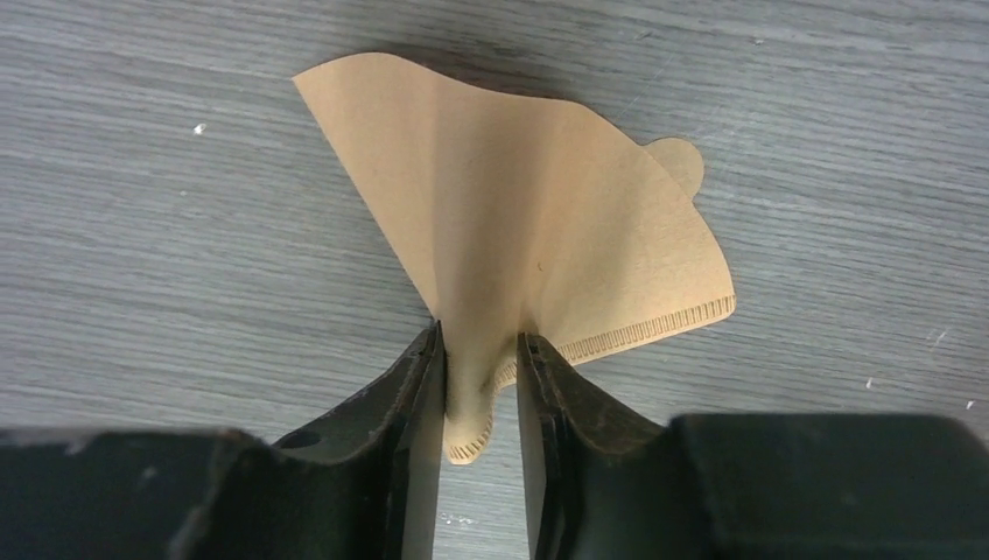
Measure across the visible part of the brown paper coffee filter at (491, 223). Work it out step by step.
Real span: about 7.1 cm
Edge pixels: (400, 261), (652, 158)
Apparent span = sqrt((652 - 400)^2 + (261 - 158)^2) = 272 px
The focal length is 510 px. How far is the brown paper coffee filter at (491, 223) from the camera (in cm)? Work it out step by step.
Distance = focal length * real span / apparent span = 510 * 7.1 / 272 = 13.3 cm
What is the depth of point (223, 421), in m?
0.171
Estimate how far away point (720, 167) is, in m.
0.125
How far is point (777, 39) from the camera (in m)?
0.111
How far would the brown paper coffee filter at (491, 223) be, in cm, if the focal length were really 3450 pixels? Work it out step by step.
Distance = focal length * real span / apparent span = 3450 * 7.1 / 272 = 90.1 cm
